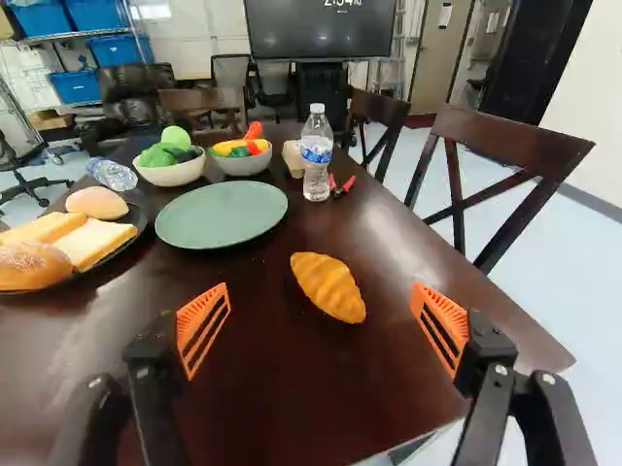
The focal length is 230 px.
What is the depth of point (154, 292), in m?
0.331
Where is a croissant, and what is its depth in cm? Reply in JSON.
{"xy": [328, 288], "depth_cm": 28.6}
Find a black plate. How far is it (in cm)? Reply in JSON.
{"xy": [142, 221], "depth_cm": 45.9}
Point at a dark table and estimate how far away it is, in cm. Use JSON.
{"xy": [261, 379], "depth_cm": 24.0}
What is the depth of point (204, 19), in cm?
276.2
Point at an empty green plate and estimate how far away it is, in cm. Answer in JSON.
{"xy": [223, 214], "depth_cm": 48.6}
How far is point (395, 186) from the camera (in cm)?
225.1
